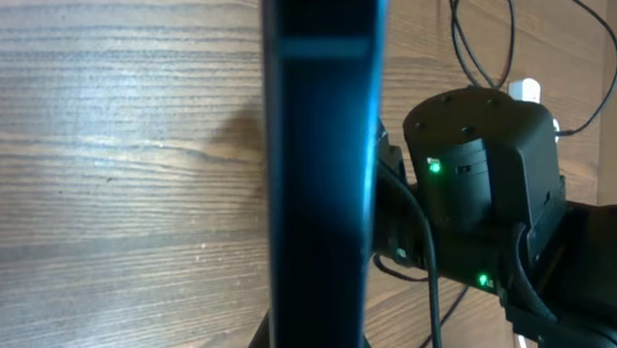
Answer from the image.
Let me know how far beyond the point at (x=77, y=122) the point at (x=447, y=85) sits along the viewing direction. (Unit: mm) Roughly is fine. Answer in a sentence. Taking the point at (x=77, y=122) as the reference, the point at (x=447, y=85) is farther away by 250 mm.
Let me know how far beyond the point at (x=445, y=177) the point at (x=185, y=24) sits along the viewing direction. (Unit: mm) Roughly is fine. Answer in a sentence. Taking the point at (x=445, y=177) as the reference, the point at (x=185, y=24) is farther away by 113 mm.
Let me know how far beyond the point at (x=616, y=213) the point at (x=192, y=256) sits along the viewing direction. (Unit: mm) Roughly is fine. Answer in a sentence. Taking the point at (x=616, y=213) as the reference, the point at (x=192, y=256) is farther away by 122 mm.
